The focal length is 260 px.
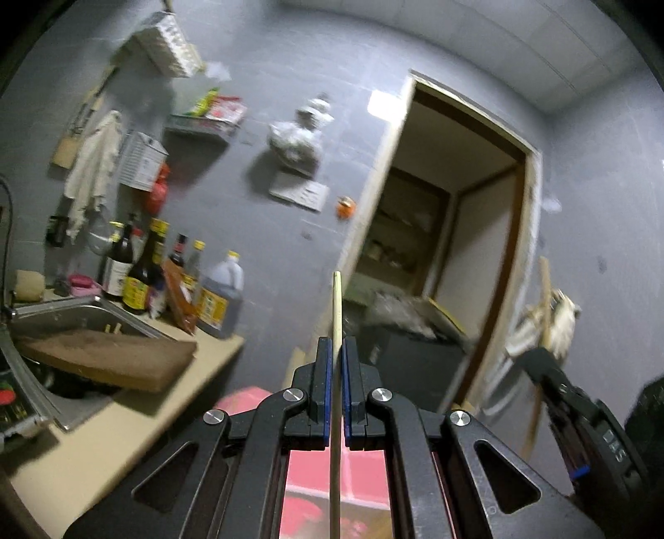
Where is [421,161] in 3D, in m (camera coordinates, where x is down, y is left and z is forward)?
(-1.033, -0.763, 1.969)

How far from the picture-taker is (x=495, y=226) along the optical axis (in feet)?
4.477

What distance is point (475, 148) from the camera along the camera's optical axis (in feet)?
4.705

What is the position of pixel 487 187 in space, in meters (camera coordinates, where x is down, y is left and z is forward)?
(-0.688, -1.139, 1.560)

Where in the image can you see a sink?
(62,328)

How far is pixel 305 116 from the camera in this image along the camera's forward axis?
2.259ft

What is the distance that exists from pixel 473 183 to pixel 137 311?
228.4 cm

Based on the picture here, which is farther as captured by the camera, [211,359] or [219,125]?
[219,125]

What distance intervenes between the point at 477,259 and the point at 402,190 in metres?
0.996

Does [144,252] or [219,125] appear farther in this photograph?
[219,125]

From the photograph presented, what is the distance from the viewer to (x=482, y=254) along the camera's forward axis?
1.450 m

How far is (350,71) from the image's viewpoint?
2.558 ft

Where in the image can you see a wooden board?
(108, 361)

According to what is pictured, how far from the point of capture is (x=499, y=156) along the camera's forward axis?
4.318ft

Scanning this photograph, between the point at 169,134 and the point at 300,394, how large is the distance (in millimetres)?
1008

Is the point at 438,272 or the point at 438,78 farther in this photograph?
the point at 438,272

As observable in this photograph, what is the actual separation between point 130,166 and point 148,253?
293mm

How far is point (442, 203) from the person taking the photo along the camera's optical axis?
2113 mm

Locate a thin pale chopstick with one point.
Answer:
[336,307]

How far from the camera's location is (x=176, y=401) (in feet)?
1.104
